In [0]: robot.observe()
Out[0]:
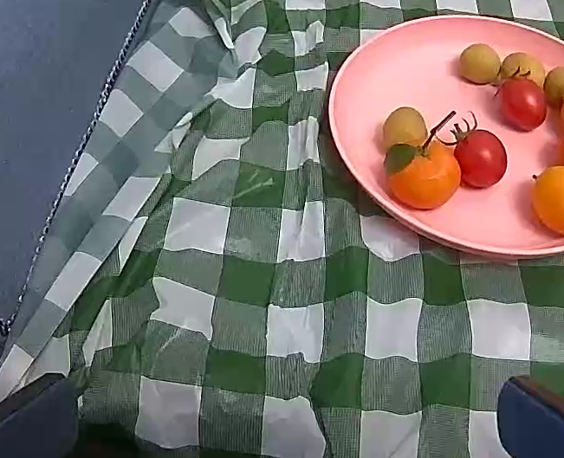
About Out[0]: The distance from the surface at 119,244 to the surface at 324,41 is 0.22 meters.
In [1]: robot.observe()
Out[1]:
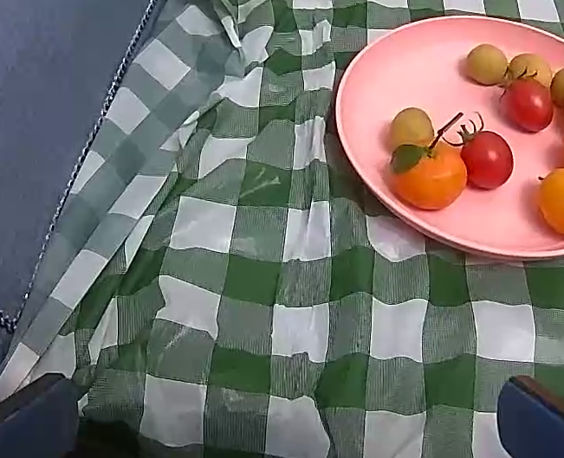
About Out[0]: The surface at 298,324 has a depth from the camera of 0.32 meters.
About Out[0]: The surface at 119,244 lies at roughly 0.32 meters from the camera.
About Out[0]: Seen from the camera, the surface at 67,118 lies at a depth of 0.34 meters.
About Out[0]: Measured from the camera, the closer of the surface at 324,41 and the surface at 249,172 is the surface at 249,172.
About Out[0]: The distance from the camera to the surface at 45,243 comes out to 0.31 meters.
